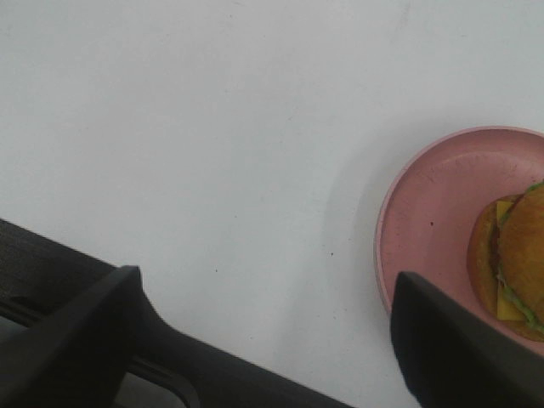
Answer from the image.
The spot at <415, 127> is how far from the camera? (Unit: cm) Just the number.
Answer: 35.5
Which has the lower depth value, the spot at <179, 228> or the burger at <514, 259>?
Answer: burger at <514, 259>
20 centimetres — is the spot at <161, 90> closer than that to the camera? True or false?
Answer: False
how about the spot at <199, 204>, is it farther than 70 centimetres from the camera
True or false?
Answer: False
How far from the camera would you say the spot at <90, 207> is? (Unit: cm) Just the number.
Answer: 33.0
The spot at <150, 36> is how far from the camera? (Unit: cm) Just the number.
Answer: 36.6
